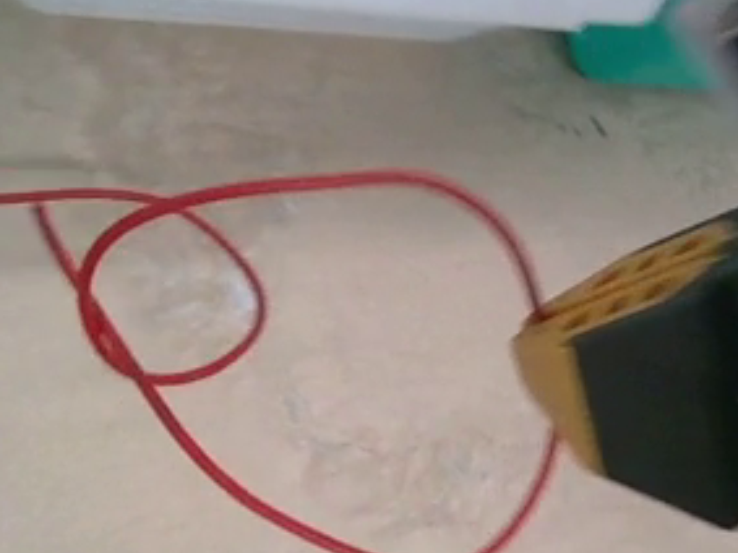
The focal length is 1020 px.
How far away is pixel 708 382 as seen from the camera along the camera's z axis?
0.20 metres

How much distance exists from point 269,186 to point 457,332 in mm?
98

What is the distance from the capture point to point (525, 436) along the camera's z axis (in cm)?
42.3

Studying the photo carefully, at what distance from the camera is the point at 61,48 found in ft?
1.19

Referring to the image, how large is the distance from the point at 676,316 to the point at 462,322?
0.22m

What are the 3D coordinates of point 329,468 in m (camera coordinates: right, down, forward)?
(-0.014, 0.070, 0.373)

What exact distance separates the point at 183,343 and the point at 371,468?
84 millimetres

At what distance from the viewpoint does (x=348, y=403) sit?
384 millimetres

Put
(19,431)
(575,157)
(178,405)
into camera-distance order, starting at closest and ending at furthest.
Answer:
(19,431) → (178,405) → (575,157)

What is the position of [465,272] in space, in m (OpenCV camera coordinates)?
(0.041, -0.002, 0.430)

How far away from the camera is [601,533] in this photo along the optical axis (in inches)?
16.96

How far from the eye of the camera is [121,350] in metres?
0.34

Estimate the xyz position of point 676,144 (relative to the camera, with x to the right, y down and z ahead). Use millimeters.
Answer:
(163, -70, 526)

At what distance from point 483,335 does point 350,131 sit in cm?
10.1

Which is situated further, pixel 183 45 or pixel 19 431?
pixel 183 45

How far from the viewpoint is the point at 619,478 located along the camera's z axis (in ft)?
0.76

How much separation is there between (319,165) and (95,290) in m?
0.10

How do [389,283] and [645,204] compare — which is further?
[645,204]

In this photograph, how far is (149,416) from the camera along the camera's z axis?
0.34m

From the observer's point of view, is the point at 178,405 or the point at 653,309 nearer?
the point at 653,309

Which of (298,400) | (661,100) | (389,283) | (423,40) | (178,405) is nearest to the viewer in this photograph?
(178,405)

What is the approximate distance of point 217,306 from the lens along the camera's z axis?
0.37 m

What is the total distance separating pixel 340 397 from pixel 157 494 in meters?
0.08
